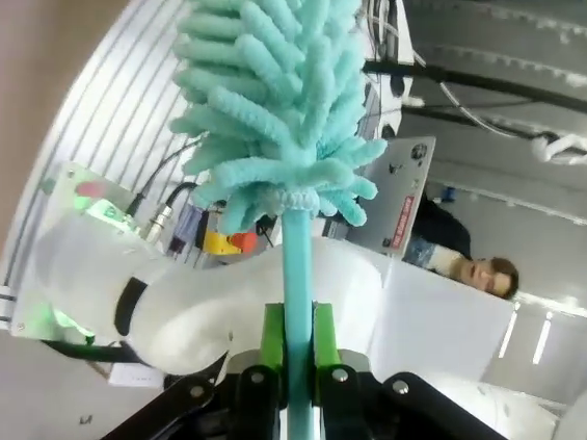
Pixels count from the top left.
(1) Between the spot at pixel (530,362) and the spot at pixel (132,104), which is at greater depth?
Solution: the spot at pixel (530,362)
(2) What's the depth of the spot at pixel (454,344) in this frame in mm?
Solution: 654 millimetres
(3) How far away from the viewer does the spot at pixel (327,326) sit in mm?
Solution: 130 millimetres
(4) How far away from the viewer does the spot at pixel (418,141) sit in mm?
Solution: 1012 millimetres
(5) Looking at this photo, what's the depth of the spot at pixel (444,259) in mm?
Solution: 1635 millimetres
